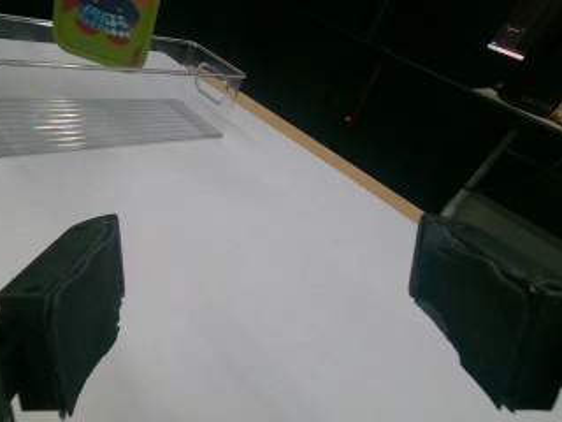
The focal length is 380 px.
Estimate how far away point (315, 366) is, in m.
0.223
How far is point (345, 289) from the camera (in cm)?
29.0
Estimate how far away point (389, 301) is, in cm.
29.4
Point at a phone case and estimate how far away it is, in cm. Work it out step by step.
Position in the image: (102, 29)
Endpoints: (53, 33), (151, 33)
Apparent size = 151 − 53 = 98 px
Actual size ≈ 7.7 cm
Depth = focal length × actual size / apparent size = 380 × 7.7 / 98 = 29.9 cm
